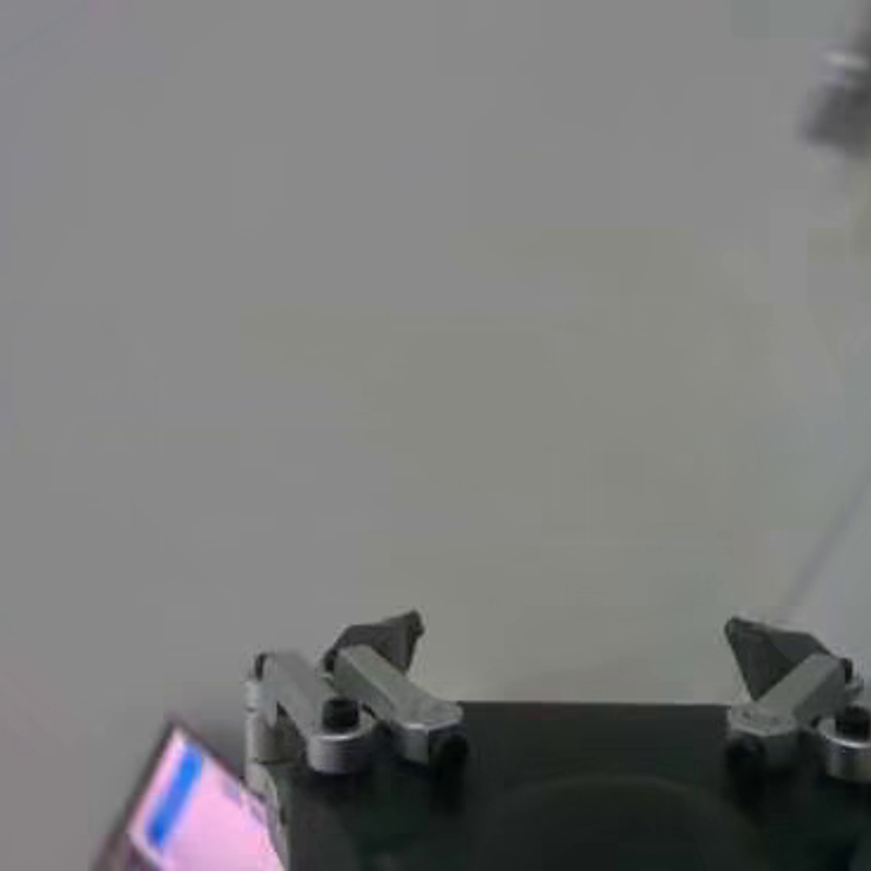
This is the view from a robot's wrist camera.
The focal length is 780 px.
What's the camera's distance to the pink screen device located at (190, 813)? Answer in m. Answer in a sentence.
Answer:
The camera is separated from the pink screen device located at (190, 813) by 0.735 m.
